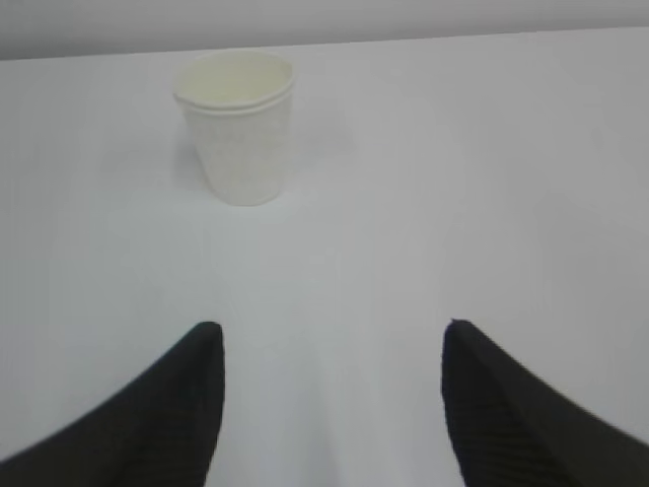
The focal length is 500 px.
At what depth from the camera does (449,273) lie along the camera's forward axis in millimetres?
302

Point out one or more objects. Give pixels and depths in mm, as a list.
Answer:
- paper cup (235,126): 290 mm

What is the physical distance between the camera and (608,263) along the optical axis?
309 mm

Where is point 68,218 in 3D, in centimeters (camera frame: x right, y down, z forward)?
(-16.8, -0.6, 33.0)

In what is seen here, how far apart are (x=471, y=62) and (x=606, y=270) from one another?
0.272 metres

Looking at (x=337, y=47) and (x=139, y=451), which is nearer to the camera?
(x=139, y=451)

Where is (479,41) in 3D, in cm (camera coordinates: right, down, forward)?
(16.4, -19.7, 53.3)

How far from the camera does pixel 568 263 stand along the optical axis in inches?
12.18

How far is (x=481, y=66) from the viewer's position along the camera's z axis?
0.493m

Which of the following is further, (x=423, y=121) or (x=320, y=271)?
(x=423, y=121)

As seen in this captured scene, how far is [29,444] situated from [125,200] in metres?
0.167

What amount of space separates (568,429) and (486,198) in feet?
0.961

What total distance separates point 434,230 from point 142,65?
32.9 centimetres

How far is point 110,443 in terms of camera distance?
0.232 feet

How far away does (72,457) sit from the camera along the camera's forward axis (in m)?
0.067

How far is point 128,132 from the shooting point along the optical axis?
0.402m

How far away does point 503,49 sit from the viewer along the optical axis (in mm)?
520
